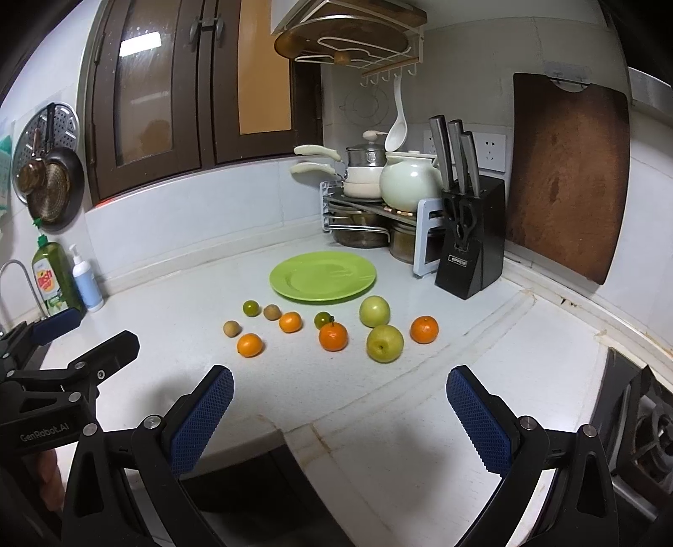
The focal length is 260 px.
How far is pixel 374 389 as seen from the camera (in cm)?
30.0

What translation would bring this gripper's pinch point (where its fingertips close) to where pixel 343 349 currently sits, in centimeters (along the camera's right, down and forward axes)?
(0.3, 5.0, 23.8)

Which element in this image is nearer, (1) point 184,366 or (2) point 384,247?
(1) point 184,366

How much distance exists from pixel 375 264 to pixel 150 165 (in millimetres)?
695

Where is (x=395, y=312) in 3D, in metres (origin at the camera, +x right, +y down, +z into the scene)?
(0.095, 0.040, 0.444)

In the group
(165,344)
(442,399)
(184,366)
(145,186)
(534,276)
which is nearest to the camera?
(442,399)

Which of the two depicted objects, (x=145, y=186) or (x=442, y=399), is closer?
(x=442, y=399)

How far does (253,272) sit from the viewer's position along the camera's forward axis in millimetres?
604

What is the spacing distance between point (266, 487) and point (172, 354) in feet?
0.872

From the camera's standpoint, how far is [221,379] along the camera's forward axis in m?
0.096

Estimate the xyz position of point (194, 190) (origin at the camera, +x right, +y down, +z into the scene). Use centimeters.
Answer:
(-39.4, -26.7, 58.5)

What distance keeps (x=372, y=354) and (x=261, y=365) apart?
0.503 ft

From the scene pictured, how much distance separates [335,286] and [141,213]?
0.562 m

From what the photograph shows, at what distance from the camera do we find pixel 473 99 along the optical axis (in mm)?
438

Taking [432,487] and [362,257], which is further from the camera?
[362,257]

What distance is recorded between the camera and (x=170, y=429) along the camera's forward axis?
6.2 centimetres

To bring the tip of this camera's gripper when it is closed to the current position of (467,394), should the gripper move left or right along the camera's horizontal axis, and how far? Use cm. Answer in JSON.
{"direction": "right", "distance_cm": 4.9}

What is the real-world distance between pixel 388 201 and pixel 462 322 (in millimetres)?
300

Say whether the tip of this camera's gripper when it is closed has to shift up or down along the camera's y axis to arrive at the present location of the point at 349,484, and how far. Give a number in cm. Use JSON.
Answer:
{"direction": "down", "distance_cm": 14.9}

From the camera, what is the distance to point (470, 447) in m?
0.215

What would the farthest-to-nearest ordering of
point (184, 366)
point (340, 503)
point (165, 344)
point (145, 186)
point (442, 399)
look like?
point (145, 186) > point (165, 344) > point (184, 366) > point (442, 399) > point (340, 503)

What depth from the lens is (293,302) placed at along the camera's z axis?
482 millimetres

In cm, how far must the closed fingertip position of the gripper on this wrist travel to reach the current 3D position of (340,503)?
16.7

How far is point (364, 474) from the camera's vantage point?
0.205 metres

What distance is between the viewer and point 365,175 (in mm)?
622

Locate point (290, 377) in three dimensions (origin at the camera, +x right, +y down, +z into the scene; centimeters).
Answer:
(-6.4, 11.5, 32.2)

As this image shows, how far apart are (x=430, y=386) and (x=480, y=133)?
0.563 meters
